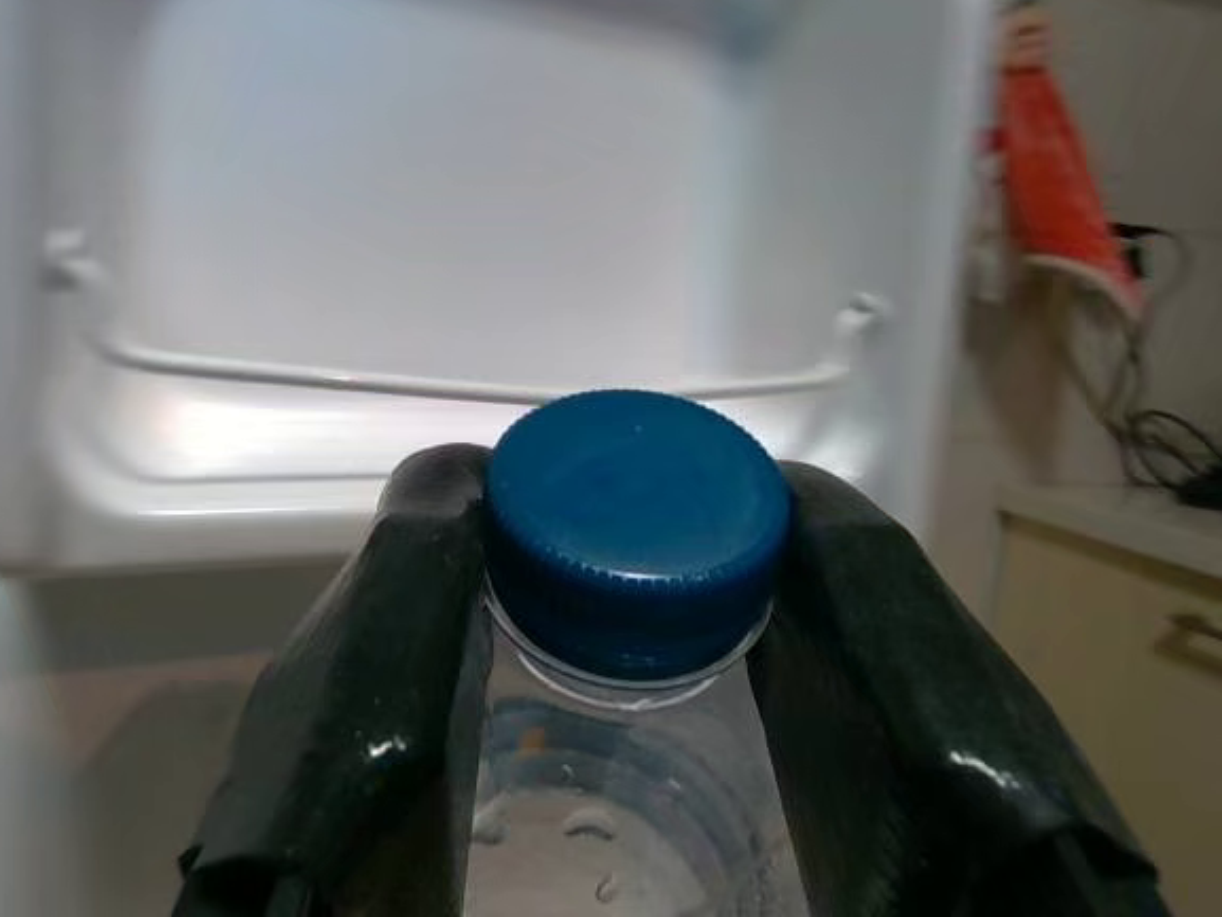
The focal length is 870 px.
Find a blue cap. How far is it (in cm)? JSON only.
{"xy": [636, 505], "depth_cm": 7.6}
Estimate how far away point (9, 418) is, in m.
0.16
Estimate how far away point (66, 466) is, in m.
0.16
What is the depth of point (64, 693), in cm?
20.1
